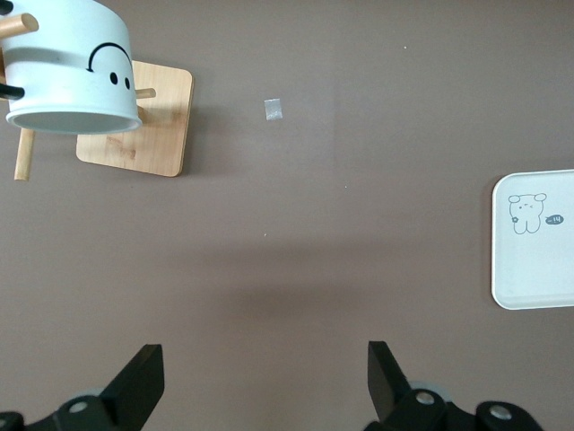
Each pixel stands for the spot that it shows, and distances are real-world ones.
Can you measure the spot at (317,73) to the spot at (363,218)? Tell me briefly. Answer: Just about 23.1 centimetres.
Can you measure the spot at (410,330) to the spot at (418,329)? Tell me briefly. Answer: Just about 1.3 centimetres.
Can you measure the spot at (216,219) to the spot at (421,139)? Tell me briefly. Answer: Just about 33.9 centimetres.
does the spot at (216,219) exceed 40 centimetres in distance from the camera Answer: Yes
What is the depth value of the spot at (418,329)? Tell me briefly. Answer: Maybe 56.7 centimetres.
